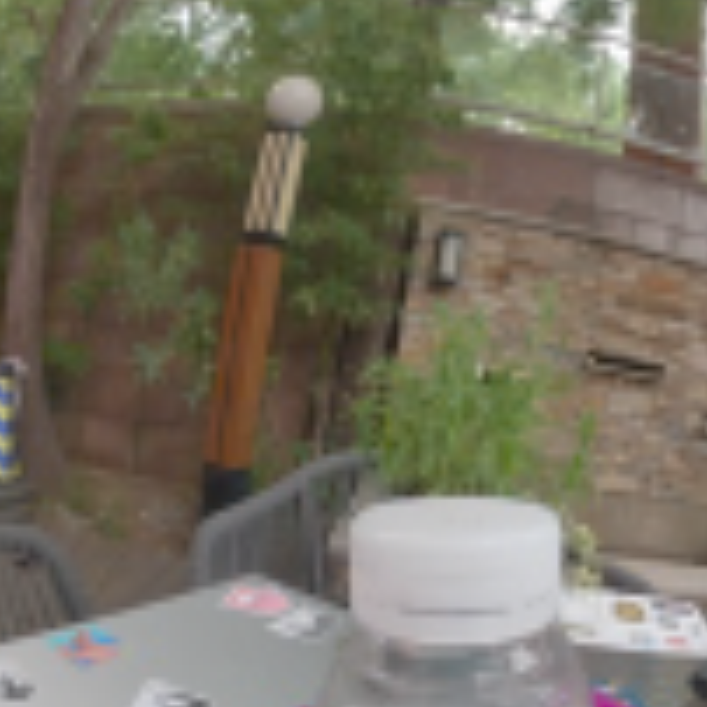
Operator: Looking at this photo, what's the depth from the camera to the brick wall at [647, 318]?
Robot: 317 cm.
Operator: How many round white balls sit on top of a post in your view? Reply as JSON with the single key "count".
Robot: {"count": 1}
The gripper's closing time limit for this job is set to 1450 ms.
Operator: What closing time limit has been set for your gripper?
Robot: The gripper's closing time limit is 1450 ms.
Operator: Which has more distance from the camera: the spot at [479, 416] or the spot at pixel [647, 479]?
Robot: The spot at pixel [647, 479] is further.
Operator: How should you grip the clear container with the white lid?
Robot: Grip it gently around the sides and keep it upright, since the clear body may flex if squeezed hard.
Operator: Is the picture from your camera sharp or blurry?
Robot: The picture is blurry, with little fine detail visible.
